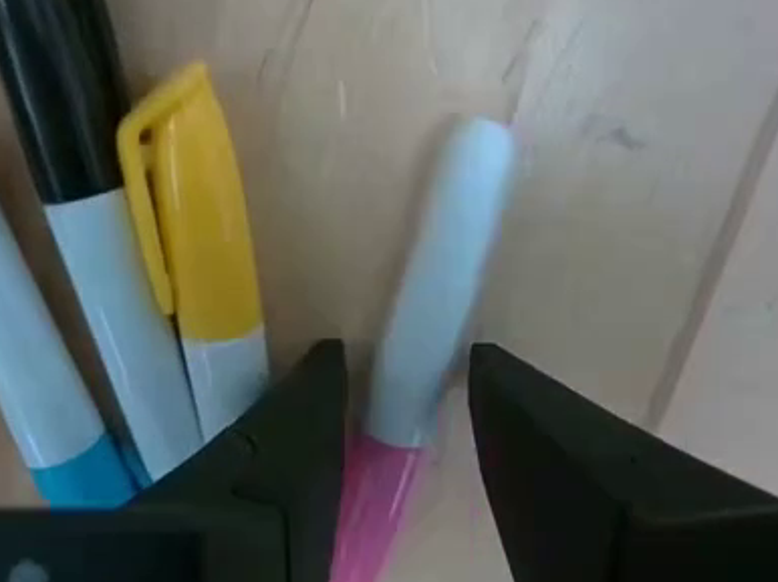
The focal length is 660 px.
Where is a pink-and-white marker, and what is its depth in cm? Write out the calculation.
Location: (426, 280)
Endpoints: (375, 355), (448, 377)
Span in pixels = √((448 - 375)² + (377 - 355)²) = 76 px
True span ≈ 1.2 cm
Depth = focal length × true span / span in pixels = 660 × 1.2 / 76 = 10.4 cm
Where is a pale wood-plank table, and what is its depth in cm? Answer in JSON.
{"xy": [706, 127], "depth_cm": 10.0}
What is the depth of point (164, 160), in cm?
8.4
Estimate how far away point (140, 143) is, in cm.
8.4
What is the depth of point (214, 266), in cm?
8.9
